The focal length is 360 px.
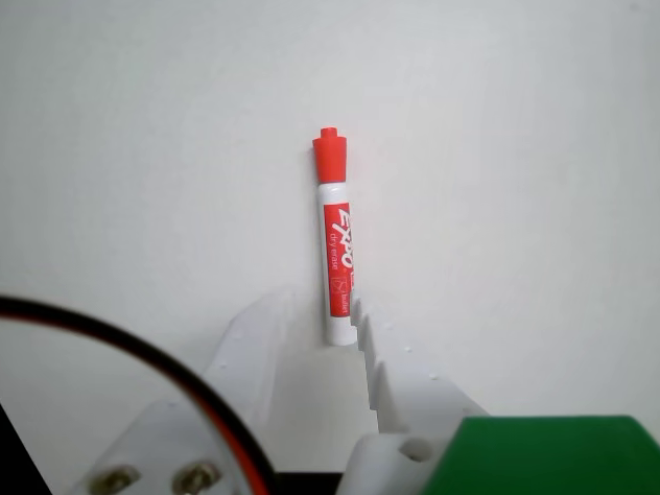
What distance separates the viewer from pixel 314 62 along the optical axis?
0.622 feet

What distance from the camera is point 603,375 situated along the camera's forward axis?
210 mm

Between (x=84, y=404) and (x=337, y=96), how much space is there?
0.25 metres

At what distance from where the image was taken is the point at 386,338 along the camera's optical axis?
110 millimetres

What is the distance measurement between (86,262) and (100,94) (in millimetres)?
97

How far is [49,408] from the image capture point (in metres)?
0.24

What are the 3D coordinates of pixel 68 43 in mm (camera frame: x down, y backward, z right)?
(-111, -194, -142)

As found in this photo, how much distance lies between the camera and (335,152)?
0.18 metres

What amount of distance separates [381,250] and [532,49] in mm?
126

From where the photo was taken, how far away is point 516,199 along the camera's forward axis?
0.647 feet

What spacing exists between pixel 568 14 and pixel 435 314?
16.7 cm

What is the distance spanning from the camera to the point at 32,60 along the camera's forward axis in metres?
0.20

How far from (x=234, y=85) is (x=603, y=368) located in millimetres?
261

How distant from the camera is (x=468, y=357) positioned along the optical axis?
0.21m

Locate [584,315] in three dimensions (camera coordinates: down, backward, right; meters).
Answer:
(0.039, -0.207, 0.144)

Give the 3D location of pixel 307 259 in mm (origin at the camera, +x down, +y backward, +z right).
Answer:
(7, -209, -13)

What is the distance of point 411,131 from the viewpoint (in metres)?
0.19

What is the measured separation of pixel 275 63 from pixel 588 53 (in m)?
0.16
